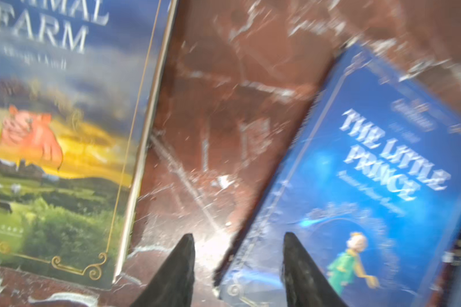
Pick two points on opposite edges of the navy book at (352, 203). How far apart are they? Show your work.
Real size ~ 15.4 cm
Edges: (280, 167), (444, 250)
Apparent size = sqrt((444 - 280)**2 + (250 - 167)**2) = 184 px
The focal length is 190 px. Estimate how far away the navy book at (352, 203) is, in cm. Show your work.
Depth = focal length * real size / apparent size = 190 * 15.4 / 184 = 15.9 cm
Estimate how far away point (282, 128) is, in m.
0.158
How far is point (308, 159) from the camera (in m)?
0.152
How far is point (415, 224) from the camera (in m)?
0.158
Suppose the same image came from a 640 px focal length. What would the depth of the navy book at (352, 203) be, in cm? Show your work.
Depth = focal length * real size / apparent size = 640 * 15.4 / 184 = 53.6 cm
